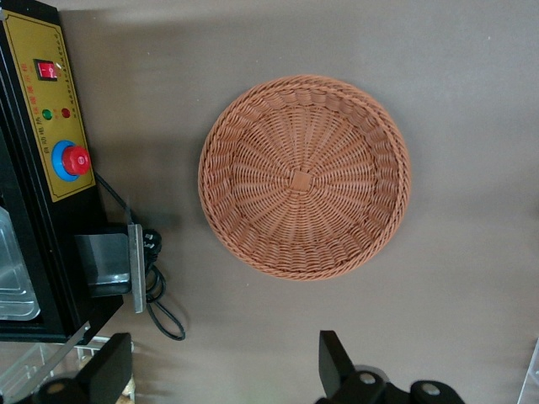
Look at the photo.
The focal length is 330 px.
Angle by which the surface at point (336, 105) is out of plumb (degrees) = 30
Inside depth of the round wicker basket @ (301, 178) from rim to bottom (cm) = 4.3
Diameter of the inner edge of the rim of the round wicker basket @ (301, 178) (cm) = 27.3
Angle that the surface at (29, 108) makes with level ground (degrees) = 85
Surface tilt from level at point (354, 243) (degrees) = 45
